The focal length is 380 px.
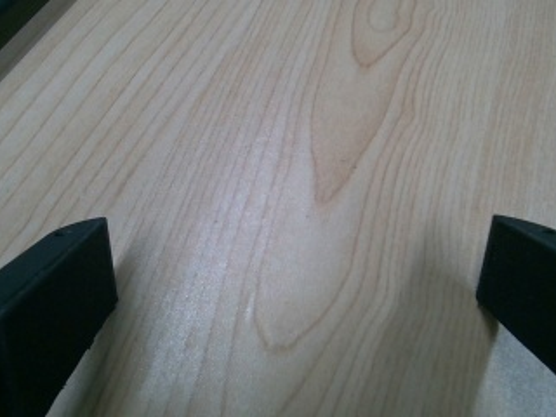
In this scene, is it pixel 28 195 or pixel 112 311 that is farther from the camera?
pixel 28 195

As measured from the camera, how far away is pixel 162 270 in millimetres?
122

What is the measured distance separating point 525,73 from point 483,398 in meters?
0.128

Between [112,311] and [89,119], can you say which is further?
[89,119]

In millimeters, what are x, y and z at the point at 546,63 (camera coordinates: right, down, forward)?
(111, -60, 163)

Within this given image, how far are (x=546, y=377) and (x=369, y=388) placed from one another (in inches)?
1.70

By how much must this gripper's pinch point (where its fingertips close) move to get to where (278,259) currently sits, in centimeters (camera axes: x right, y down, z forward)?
(-0.3, 0.9, 1.1)

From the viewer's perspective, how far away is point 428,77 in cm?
15.8

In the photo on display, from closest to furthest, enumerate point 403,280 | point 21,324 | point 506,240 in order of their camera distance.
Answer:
point 21,324
point 506,240
point 403,280

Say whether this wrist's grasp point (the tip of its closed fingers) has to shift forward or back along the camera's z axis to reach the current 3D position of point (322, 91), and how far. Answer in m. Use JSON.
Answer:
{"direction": "forward", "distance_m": 0.040}

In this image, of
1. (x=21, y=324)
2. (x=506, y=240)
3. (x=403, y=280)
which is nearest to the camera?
(x=21, y=324)

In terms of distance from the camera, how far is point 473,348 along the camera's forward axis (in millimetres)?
116

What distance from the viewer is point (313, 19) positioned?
17.0 centimetres

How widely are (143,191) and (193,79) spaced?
5.4 cm

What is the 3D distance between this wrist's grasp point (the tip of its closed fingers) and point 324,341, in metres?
0.035

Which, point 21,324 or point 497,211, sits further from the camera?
point 497,211

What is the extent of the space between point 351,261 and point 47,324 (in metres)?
0.089

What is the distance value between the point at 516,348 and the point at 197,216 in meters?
0.100

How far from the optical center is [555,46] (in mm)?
167

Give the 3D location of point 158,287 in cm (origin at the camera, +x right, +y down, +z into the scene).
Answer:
(-3.8, 2.5, 11.9)

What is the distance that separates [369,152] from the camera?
0.468 ft

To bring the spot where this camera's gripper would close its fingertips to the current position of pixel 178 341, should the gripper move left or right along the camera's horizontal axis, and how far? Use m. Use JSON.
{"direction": "left", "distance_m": 0.033}

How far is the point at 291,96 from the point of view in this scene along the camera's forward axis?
15.2 cm

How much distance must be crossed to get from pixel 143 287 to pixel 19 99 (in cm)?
9.7

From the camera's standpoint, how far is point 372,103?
15.2cm

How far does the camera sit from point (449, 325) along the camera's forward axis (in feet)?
0.390

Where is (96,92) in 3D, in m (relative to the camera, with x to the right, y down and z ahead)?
(-0.074, -0.047, 0.149)
